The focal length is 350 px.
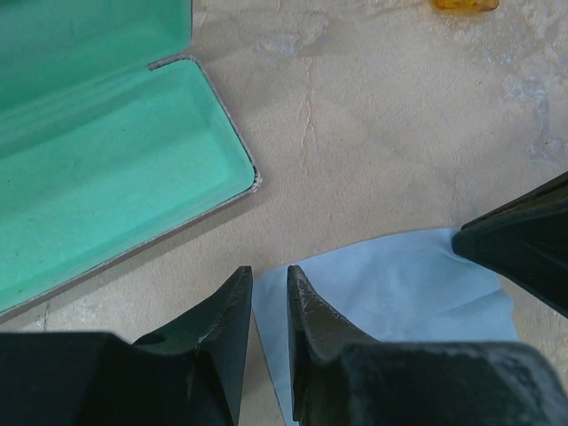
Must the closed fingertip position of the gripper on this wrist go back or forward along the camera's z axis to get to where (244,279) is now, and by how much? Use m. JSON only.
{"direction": "back", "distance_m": 0.025}

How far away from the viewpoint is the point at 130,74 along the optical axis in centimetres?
14.1

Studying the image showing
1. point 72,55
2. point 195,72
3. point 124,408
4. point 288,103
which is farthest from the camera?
point 288,103

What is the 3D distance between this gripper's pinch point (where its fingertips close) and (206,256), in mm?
31

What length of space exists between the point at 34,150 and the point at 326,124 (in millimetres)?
132

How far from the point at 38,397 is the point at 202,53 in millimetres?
167

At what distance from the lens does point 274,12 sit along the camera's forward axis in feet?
0.581

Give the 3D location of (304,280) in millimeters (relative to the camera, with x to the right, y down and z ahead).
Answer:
(6, 23, 123)

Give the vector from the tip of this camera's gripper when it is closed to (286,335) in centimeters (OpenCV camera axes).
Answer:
(0.7, 3.1, 1.3)

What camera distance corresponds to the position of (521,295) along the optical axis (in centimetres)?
19.5

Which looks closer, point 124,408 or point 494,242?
point 124,408

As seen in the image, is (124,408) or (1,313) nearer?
(124,408)

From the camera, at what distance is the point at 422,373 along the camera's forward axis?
3.1cm

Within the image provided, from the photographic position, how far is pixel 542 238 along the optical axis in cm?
13.8

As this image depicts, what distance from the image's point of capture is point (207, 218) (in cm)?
15.9

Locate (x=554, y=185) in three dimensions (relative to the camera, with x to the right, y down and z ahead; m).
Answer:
(0.106, -0.012, 0.136)

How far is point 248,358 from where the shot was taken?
156mm

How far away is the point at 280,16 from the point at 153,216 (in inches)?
4.74

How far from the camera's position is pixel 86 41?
0.115 meters

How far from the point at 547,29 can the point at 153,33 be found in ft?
0.796

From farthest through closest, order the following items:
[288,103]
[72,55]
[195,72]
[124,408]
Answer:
[288,103]
[195,72]
[72,55]
[124,408]

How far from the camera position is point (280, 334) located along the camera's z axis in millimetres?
161

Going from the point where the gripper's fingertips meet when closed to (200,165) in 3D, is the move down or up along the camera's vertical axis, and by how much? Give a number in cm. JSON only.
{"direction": "up", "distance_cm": 4.8}

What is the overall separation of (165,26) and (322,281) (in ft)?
0.415

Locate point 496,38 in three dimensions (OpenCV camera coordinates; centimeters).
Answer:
(12.8, -10.9, 21.1)

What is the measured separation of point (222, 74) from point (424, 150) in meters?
0.114

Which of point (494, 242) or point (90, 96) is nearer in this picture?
point (90, 96)
